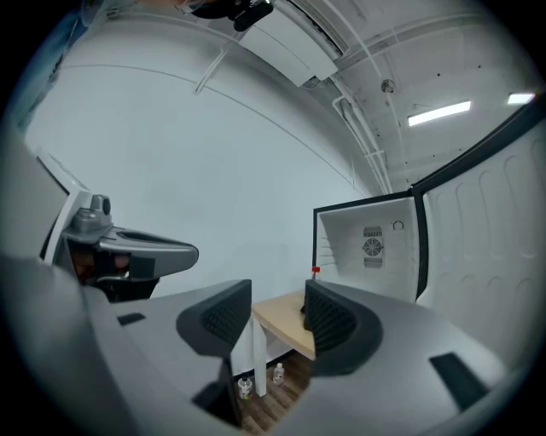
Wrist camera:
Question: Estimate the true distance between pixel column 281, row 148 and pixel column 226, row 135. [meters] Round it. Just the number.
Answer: 0.49

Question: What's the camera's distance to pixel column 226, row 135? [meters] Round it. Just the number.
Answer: 0.74

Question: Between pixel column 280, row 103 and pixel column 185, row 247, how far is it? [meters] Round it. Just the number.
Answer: 1.61

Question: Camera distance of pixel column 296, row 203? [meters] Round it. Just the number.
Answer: 1.09

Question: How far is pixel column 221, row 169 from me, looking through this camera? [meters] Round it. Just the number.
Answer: 0.71

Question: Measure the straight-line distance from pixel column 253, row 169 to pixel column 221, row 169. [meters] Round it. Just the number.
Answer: 0.23

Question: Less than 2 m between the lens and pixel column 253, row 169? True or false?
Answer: True

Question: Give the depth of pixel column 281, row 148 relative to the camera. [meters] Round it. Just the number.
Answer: 1.05

